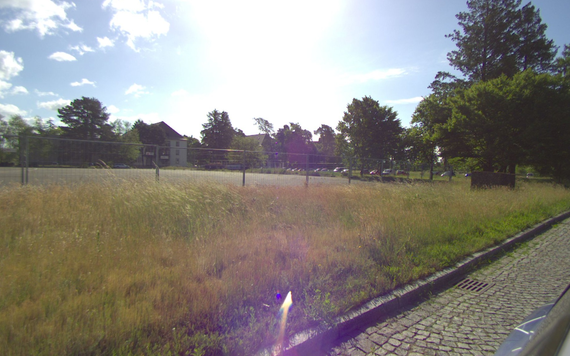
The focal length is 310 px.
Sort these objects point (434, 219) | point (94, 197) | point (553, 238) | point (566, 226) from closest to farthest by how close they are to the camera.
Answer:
point (94, 197), point (434, 219), point (553, 238), point (566, 226)

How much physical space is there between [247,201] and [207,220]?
1749mm

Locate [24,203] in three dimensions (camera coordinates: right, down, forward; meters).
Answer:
(-4.01, 0.38, 4.65)

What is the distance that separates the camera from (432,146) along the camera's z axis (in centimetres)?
3955

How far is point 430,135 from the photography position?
114 feet

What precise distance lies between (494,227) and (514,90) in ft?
96.2

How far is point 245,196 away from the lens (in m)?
7.74

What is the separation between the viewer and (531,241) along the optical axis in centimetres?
745

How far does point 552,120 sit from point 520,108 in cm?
266

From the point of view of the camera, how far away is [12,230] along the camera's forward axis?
12.7 ft

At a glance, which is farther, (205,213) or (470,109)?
(470,109)

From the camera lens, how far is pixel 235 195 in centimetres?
783

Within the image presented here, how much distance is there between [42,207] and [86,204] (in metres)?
1.26

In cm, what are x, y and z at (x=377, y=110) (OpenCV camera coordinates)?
(1260, -887, 4254)

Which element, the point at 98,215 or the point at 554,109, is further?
the point at 554,109

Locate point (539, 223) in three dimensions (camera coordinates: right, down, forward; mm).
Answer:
(7238, 1248, 9068)

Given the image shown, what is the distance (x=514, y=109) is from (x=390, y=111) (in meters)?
15.4

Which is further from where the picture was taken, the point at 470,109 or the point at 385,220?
the point at 470,109

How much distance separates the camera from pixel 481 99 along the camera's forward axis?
30039mm

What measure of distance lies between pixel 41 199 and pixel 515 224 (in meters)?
10.7

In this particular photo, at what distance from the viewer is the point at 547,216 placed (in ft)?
33.1

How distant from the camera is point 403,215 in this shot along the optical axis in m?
6.27

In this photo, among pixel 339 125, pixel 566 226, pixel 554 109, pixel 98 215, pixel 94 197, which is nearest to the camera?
pixel 98 215
